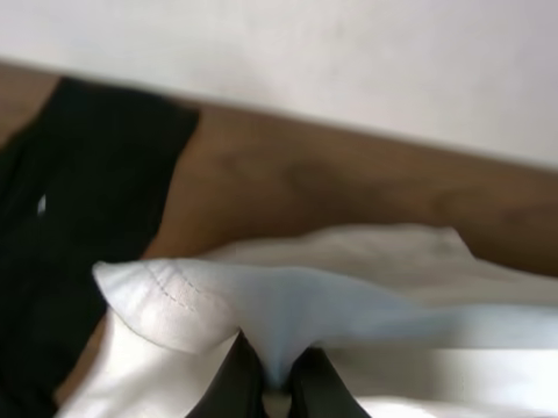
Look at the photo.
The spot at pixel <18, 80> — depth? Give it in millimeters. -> Close to 532mm.
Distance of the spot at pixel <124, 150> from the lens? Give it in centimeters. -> Its depth is about 48.7cm.
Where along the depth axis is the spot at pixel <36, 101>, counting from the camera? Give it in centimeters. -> The camera is 51.7cm from the spot at pixel <36, 101>.
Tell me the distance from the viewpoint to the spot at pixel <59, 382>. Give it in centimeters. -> Maybe 35.3cm.
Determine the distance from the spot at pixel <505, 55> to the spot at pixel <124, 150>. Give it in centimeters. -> They're about 47.0cm apart.
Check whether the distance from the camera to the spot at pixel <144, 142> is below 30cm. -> No
